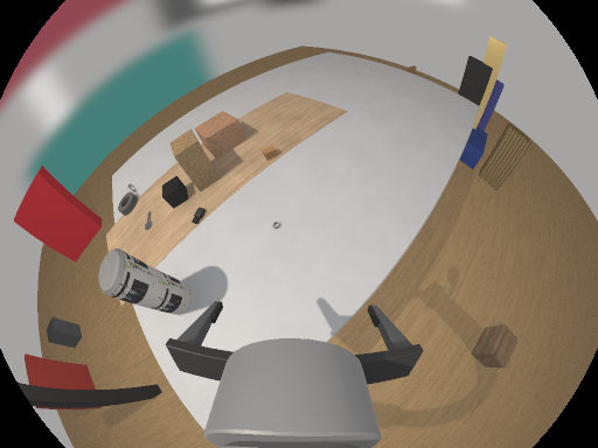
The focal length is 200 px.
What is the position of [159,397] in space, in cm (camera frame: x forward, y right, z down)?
(79.5, -99.2, 123.2)

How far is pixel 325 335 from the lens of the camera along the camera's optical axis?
214 mm

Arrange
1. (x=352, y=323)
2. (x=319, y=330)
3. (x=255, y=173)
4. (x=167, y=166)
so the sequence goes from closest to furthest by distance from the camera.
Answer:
1. (x=319, y=330)
2. (x=255, y=173)
3. (x=167, y=166)
4. (x=352, y=323)

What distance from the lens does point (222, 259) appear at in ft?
0.92

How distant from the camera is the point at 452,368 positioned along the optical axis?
0.73 meters

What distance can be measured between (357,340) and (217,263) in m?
0.99

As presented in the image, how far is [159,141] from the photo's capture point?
1.662ft

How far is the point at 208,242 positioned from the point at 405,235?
0.30 meters

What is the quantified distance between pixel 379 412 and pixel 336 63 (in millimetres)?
1746

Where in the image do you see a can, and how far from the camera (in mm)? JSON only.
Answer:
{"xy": [141, 284], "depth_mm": 163}

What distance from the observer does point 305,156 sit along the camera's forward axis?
36.1cm

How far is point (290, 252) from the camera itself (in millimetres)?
272

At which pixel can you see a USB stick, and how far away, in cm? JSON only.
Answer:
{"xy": [199, 215], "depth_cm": 31.5}

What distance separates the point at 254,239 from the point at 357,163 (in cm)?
22.1

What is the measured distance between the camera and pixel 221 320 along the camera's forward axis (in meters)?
0.23

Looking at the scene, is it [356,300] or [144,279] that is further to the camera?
[356,300]

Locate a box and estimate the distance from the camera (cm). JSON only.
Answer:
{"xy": [194, 160], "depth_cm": 29.9}

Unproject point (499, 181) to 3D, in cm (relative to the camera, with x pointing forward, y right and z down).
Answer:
(118.3, 187.0, -39.8)

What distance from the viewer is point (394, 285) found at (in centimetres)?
106.5

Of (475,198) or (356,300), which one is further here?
(475,198)

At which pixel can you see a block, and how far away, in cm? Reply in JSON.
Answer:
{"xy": [270, 152], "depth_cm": 35.6}
